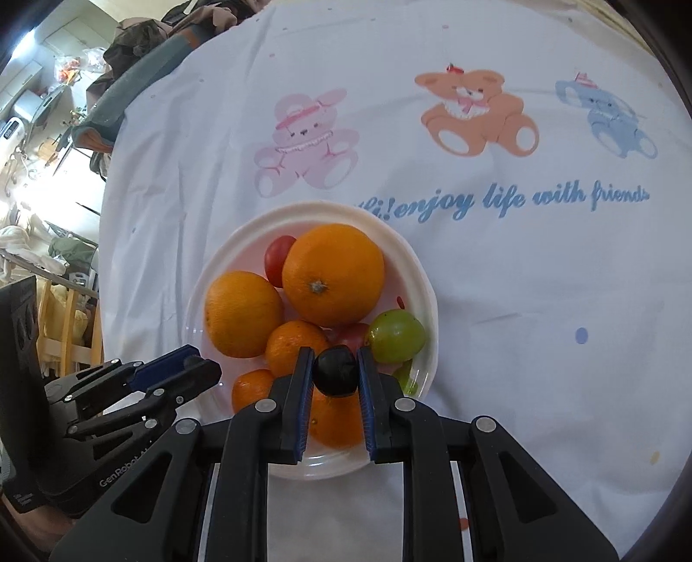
Report the depth value at the spot at 362,84. I need it in inches. Tell me briefly.

Around 8.8 inches.

depth from camera for the spot at 552,199
I need it in inches. Answer in a sentence.

I'd say 5.2 inches.

What's the distance from my viewpoint to the spot at 252,419, in inches? Tell me briefly.

Maybe 2.7 inches.

farther from camera: the spot at 400,298 or the spot at 263,362? Tell me briefly.

Looks like the spot at 263,362.

